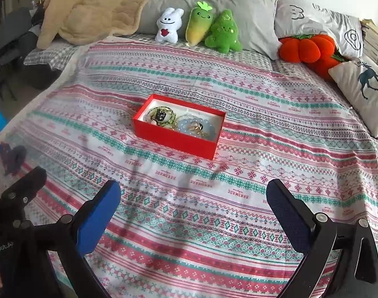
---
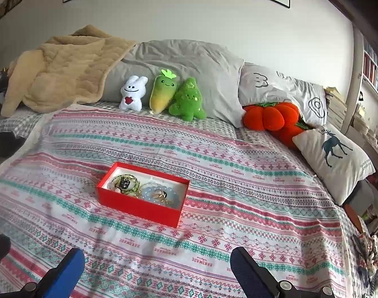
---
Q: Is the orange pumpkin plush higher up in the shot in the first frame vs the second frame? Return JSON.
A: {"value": "yes"}
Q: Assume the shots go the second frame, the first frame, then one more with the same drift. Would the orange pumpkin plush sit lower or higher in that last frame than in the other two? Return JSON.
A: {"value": "higher"}
